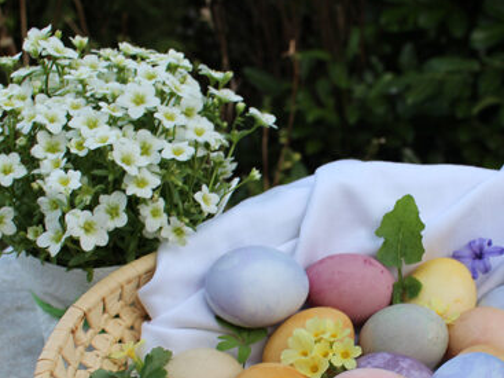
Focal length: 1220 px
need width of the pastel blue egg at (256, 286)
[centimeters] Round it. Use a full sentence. The real-world width of the pastel blue egg at (256, 286) is close to 5 cm.
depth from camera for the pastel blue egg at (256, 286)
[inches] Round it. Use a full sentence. Seen from the camera, the pastel blue egg at (256, 286) lies at a depth of 27 in.
